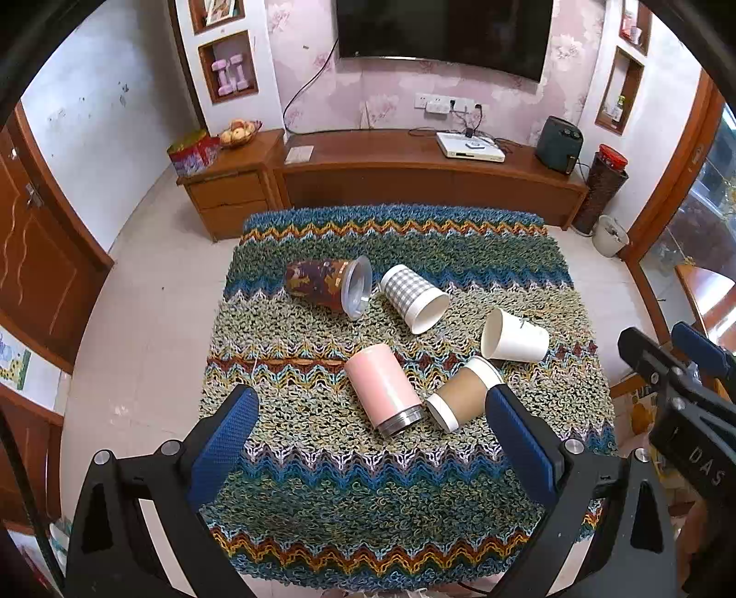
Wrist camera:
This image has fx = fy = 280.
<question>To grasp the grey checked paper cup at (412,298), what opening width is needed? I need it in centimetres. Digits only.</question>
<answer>5.8</answer>
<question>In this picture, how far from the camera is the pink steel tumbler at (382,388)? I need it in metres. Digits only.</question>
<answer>0.301</answer>
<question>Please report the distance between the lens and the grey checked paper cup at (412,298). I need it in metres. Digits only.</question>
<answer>0.357</answer>
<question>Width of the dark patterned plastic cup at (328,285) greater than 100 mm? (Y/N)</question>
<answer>N</answer>
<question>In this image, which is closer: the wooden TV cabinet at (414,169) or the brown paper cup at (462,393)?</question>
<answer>brown paper cup</answer>
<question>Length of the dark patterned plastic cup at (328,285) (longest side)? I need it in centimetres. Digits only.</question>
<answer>12.9</answer>
